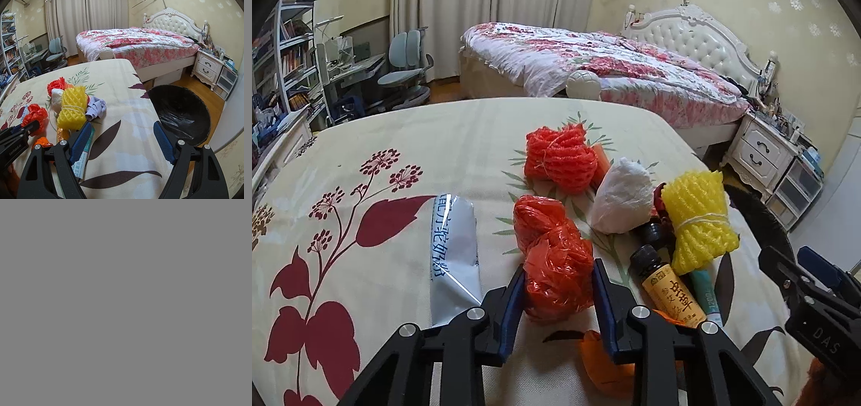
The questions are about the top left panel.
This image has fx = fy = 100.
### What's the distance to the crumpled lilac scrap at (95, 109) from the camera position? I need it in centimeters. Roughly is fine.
16 cm

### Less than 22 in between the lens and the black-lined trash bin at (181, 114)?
Yes

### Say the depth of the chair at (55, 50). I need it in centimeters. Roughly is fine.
181 cm

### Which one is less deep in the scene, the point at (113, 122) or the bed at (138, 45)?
The point at (113, 122)

